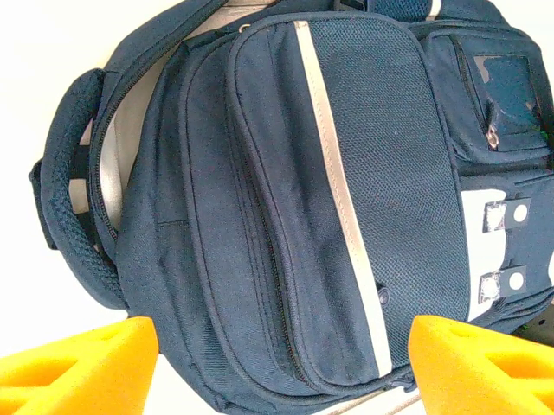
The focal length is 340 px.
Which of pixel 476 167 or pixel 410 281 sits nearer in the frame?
pixel 410 281

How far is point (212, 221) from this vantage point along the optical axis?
198 millimetres

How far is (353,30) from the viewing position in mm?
233

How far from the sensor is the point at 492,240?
277 mm

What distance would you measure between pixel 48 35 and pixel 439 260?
31.8 cm

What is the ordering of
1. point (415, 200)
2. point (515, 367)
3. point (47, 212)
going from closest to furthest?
point (515, 367) → point (47, 212) → point (415, 200)

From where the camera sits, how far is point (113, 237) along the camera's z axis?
7.72 inches

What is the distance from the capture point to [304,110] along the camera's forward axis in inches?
8.30

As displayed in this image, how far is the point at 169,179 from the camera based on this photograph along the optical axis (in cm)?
20.4

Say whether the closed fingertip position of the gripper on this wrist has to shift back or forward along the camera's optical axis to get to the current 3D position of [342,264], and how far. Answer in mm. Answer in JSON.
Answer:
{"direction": "forward", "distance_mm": 101}

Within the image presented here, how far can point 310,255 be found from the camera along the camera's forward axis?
0.200 meters

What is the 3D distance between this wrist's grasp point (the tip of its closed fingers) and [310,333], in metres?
0.105

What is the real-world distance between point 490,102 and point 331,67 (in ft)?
0.542

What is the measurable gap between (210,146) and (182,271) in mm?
77

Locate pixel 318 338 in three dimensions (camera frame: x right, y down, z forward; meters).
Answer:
(0.024, 0.076, 0.194)

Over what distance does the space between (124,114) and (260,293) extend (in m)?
0.153

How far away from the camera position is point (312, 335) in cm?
19.1

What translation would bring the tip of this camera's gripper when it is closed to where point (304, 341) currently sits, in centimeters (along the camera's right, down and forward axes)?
(1.3, 4.0, 9.3)

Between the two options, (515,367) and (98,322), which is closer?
(515,367)

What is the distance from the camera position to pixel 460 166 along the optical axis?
26.8 centimetres

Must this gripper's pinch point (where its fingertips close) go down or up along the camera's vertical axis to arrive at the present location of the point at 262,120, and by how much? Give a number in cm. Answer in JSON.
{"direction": "up", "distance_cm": 8.5}

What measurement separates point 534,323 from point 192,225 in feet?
1.676

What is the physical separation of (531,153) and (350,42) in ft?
0.669

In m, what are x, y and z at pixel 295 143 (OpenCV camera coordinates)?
(0.011, -0.039, 0.213)

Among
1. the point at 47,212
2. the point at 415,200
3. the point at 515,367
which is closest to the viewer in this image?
the point at 515,367

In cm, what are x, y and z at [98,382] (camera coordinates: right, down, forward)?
(-3.5, 3.5, 6.6)
